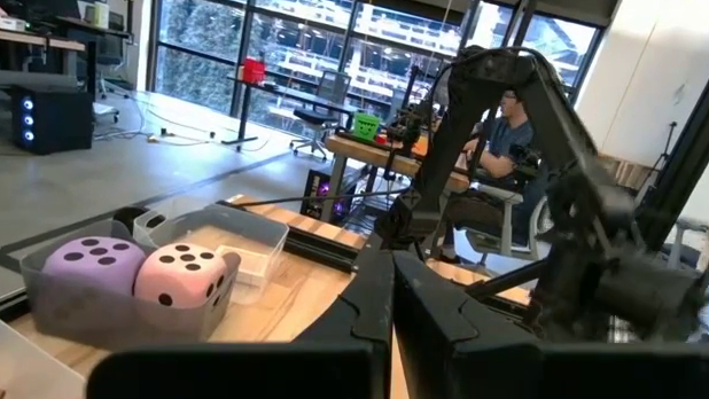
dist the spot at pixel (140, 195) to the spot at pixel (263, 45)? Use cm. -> ~288 cm
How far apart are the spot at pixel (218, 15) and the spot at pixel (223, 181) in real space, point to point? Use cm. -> ~280 cm
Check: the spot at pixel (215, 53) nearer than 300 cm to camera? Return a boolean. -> False
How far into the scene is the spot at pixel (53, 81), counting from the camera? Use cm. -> ~308 cm
